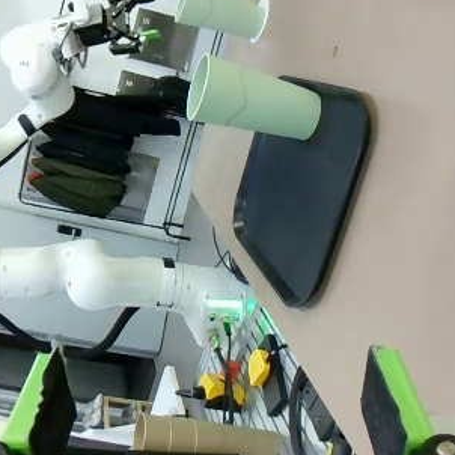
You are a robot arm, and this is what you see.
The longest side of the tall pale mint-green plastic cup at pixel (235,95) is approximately seventeen centimetres.
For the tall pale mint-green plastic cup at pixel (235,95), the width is seven centimetres.
